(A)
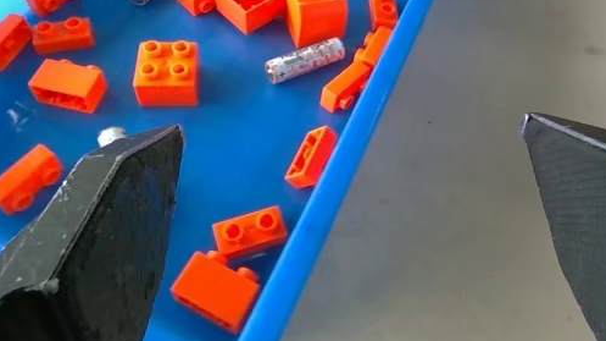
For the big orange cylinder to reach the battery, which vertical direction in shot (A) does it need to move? Down
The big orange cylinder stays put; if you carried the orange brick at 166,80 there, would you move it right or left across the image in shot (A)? Right
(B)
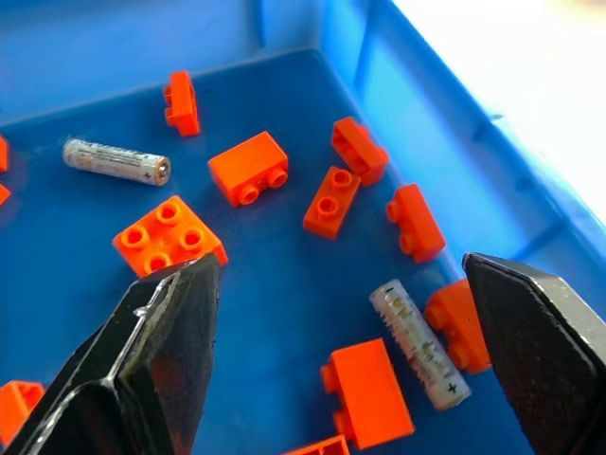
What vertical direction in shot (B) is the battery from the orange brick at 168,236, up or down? Down
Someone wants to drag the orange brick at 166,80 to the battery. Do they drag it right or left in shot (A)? Right
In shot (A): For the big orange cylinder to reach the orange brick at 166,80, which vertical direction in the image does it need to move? Down
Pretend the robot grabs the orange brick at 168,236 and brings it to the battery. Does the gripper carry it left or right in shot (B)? Right
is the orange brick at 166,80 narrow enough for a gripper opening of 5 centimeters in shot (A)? Yes
